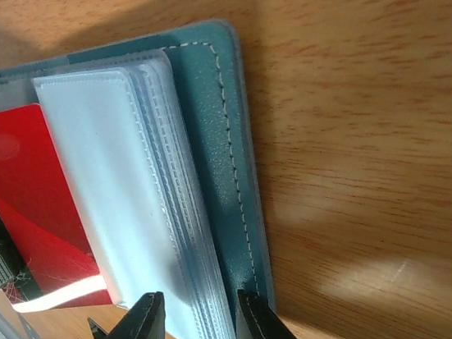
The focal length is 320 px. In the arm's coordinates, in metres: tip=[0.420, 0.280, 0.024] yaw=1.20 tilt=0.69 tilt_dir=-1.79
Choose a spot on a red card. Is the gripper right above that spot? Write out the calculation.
Red card: at (12, 188)
Spot straight below the gripper: (200, 309)
Gap right in the image ≈ -0.077 m
Gap up in the image ≈ 0.021 m
Image right, in the arm's axes = (cos(yaw), sin(yaw)) = (cos(1.20), sin(1.20)) = (0.362, 0.932)
Image up, in the arm's axes = (-sin(yaw), cos(yaw)) = (-0.932, 0.362)
Move = gap right × image right + gap up × image up = -0.077 × (0.362, 0.932) + 0.021 × (-0.932, 0.362) = (-0.047, -0.064) m
Target = tip + move = (0.420, 0.280) + (-0.047, -0.064) = (0.373, 0.216) m
Distance to move = √((-0.047)² + (-0.064)²) = 0.079 m
Lined up (within 0.02 m)? 0.079 ≥ 0.02, so no
